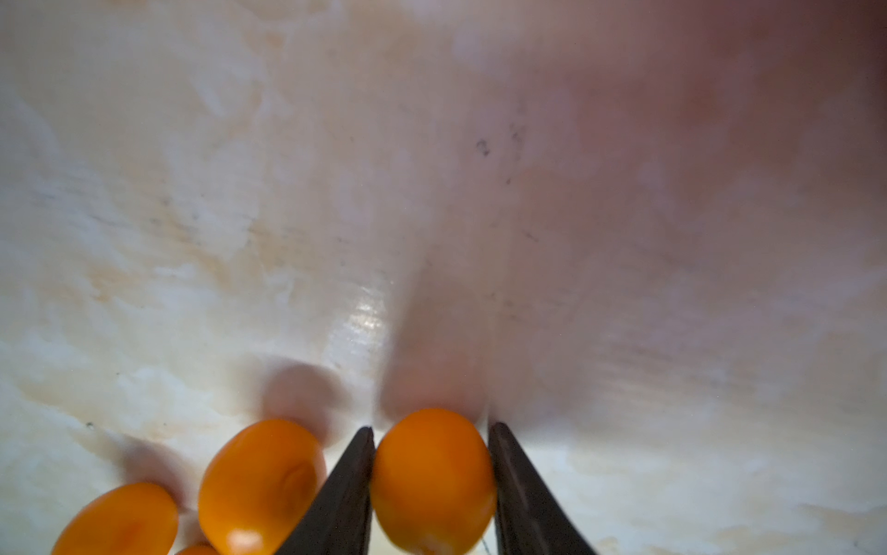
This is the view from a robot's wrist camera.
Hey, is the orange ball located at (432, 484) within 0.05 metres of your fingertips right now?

Yep.

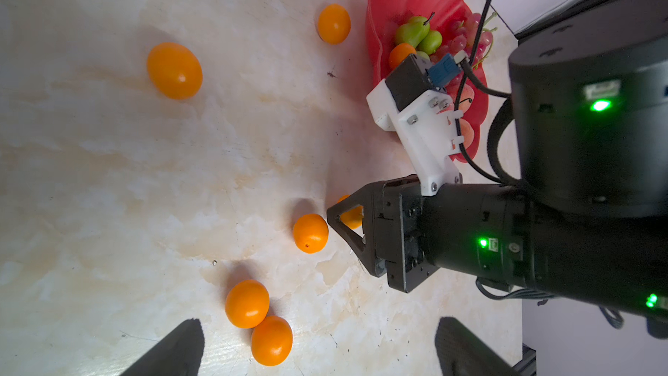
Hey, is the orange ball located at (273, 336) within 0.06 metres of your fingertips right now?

Nope.

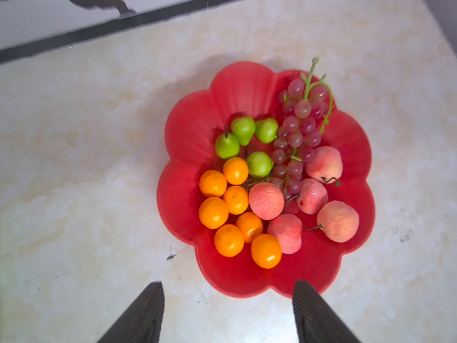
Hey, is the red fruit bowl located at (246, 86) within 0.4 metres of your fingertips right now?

Yep.

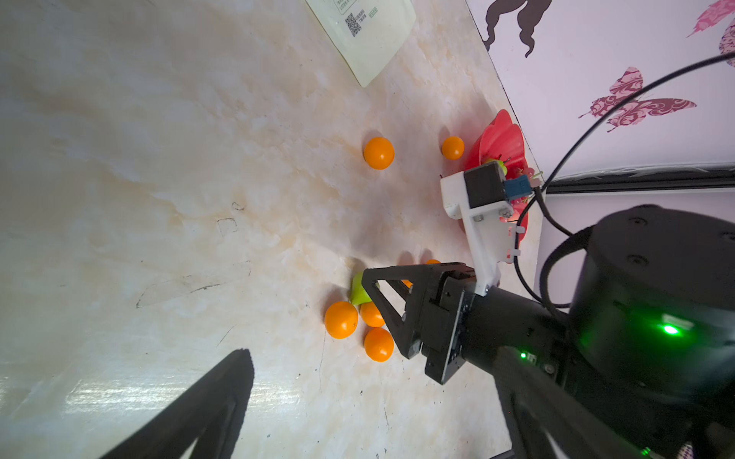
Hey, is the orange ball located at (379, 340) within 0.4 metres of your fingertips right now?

Yep.

